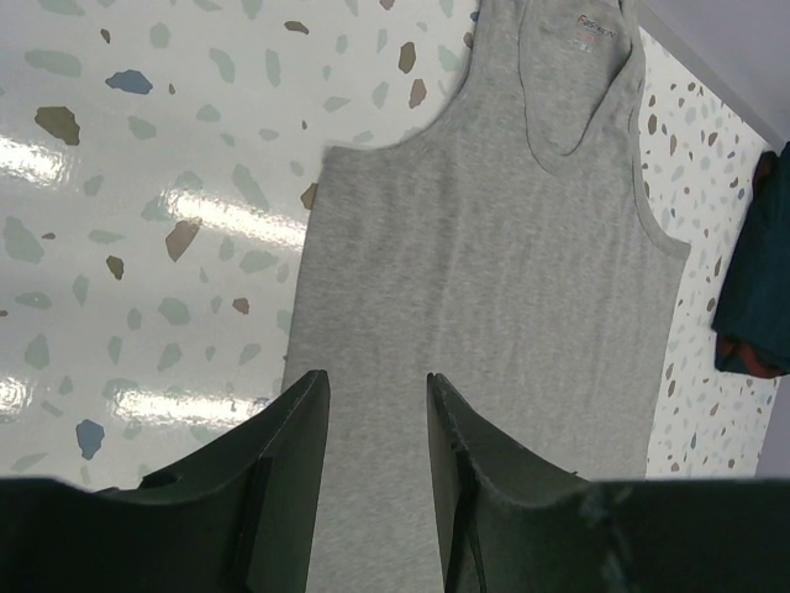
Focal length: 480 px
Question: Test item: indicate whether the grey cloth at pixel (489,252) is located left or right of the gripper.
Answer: right

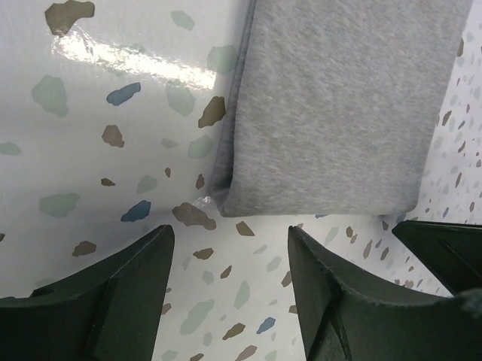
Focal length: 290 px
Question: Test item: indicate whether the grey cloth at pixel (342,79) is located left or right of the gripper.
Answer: right

